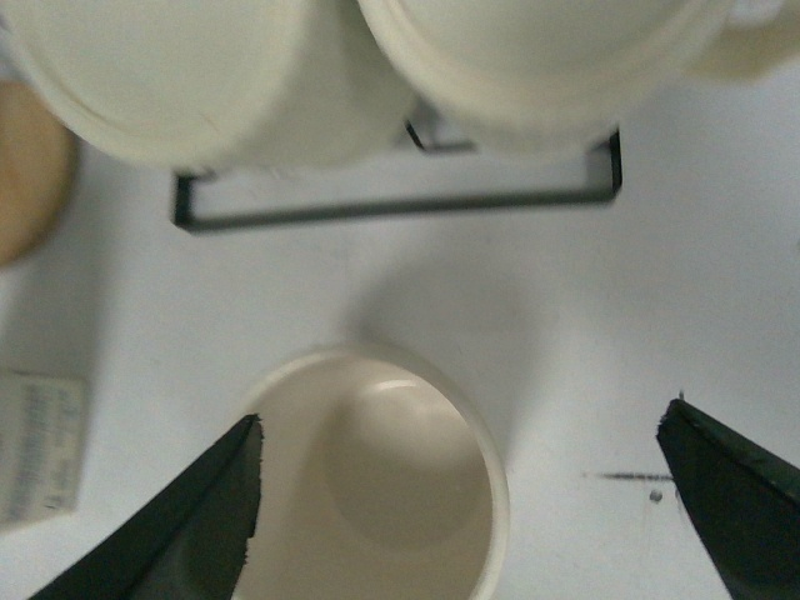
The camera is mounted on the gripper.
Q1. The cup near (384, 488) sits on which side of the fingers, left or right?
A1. Left

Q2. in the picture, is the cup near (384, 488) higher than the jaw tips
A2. No

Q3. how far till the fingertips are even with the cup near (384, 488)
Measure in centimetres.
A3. ~7.6 cm

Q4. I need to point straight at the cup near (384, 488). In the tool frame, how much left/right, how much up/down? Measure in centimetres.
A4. 1.5 cm to the left, 11.2 cm down

